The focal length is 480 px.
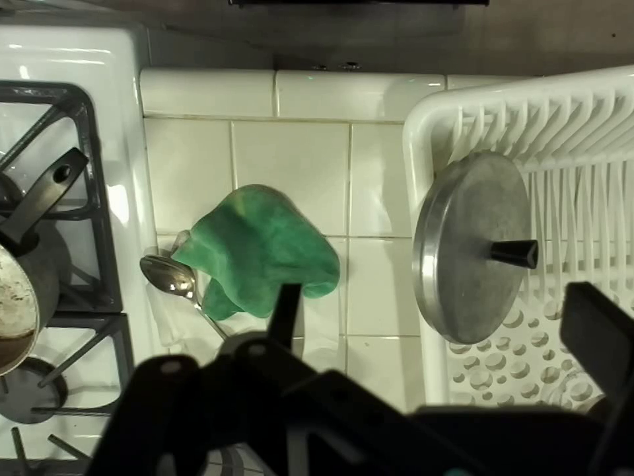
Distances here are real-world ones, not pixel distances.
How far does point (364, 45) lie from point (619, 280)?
77.7 centimetres

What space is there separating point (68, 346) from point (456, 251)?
43.8 centimetres

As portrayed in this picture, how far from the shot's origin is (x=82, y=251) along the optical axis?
1.690 feet

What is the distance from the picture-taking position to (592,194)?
44.8 centimetres

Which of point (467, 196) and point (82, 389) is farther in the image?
point (82, 389)

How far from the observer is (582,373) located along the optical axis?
49.3 cm

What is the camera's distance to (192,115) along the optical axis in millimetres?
457

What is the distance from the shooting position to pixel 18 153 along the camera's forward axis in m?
0.47

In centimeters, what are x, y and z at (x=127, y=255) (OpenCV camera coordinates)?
(-19.4, 1.8, 51.1)

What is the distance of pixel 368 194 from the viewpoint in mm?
467

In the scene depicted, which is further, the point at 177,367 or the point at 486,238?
the point at 486,238

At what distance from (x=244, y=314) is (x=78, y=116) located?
24.3 centimetres

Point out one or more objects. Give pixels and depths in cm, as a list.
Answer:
- black knob (517, 253): 35.7 cm
- silver lid (478, 248): 35.3 cm
- spoon (170, 274): 49.2 cm
- green cloth (263, 248): 47.8 cm
- stove (117, 53): 44.5 cm
- white dish rack (580, 79): 32.3 cm

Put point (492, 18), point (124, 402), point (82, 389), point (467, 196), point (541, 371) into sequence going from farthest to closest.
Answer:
point (492, 18)
point (82, 389)
point (541, 371)
point (467, 196)
point (124, 402)

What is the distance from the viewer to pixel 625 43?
101.5cm

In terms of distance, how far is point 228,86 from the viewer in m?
0.45

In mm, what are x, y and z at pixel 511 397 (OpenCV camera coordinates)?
(210, 173, 511)

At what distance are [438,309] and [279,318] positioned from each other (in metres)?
0.23
